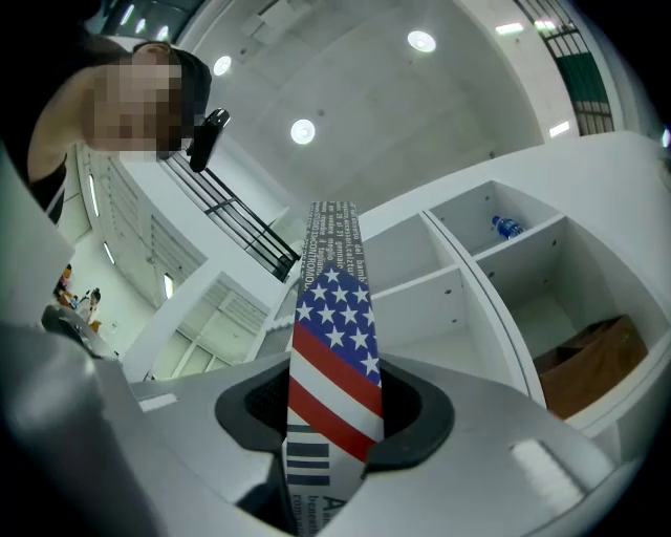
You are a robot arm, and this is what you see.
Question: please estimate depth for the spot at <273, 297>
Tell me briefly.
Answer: About 2.08m from the camera.

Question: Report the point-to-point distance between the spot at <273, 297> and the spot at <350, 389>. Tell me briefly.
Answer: About 2.20m.

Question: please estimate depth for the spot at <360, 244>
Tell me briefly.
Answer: Roughly 0.12m.

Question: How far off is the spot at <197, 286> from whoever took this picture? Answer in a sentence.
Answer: That's 1.46m.

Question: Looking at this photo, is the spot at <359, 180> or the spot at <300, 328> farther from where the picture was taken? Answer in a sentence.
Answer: The spot at <359, 180> is further away.

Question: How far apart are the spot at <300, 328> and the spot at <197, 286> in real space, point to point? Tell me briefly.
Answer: roughly 2.04m

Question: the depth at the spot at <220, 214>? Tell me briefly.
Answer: 2.33m.

